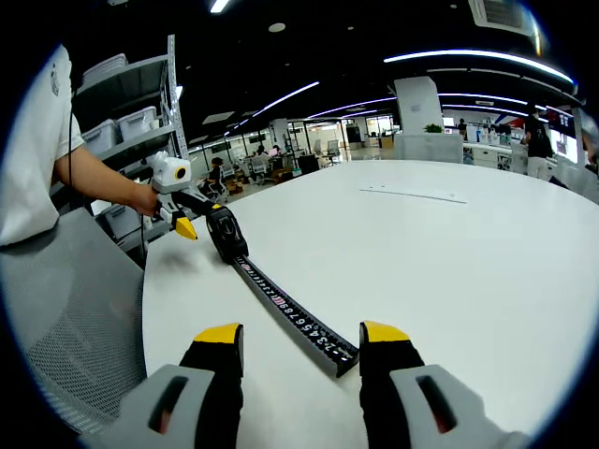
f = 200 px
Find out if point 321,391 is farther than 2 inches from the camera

Yes

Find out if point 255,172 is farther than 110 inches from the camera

Yes

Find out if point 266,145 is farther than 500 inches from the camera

No

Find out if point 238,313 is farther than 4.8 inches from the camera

Yes

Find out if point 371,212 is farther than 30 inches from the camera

No

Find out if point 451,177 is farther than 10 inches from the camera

Yes

